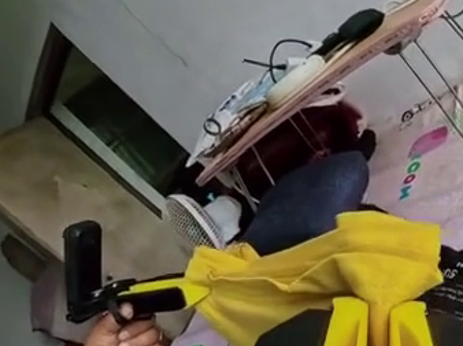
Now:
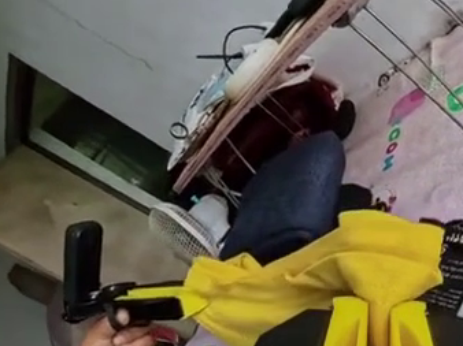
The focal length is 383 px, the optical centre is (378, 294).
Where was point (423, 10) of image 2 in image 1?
[456, 55]
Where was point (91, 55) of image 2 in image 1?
[130, 42]
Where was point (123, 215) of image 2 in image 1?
[128, 207]
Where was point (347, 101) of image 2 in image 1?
[369, 131]
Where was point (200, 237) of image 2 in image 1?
[211, 234]
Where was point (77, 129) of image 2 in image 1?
[97, 114]
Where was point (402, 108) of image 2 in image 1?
[422, 145]
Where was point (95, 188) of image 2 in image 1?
[105, 174]
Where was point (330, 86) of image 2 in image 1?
[356, 114]
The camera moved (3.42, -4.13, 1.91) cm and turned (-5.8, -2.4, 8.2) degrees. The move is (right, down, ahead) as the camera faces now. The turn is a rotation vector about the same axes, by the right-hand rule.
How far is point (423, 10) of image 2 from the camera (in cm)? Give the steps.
In image 1: (456, 55)
Lens distortion: too large to triangulate
Depth ≈ 87.7 cm
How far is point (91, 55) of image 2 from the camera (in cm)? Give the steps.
In image 1: (130, 42)
Lens distortion: too large to triangulate
Depth ≈ 101.4 cm
